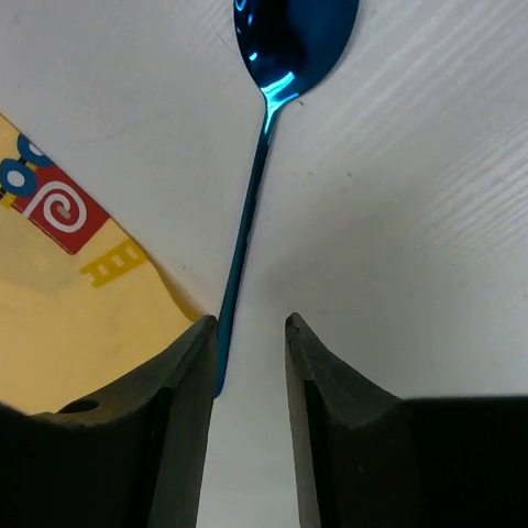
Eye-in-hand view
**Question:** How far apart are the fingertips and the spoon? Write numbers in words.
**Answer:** Ten centimetres

